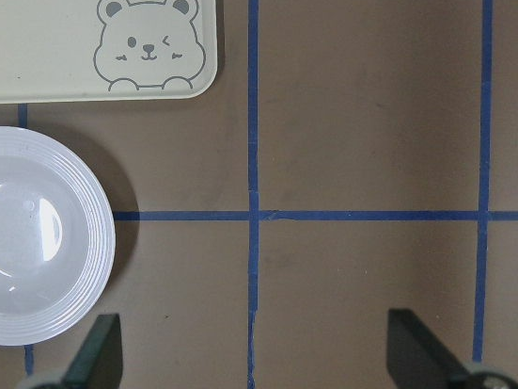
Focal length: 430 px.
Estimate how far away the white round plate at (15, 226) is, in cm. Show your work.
Actual size ≈ 22.2 cm
Opposite edges: (15, 128), (15, 344)
Size in the image = 344 - 128 = 216 px
Distance = focal length × actual size / size in the image = 430 × 22.2 / 216 = 44.2 cm
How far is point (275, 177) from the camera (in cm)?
45.5
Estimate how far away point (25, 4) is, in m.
0.45
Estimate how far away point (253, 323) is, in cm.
46.5
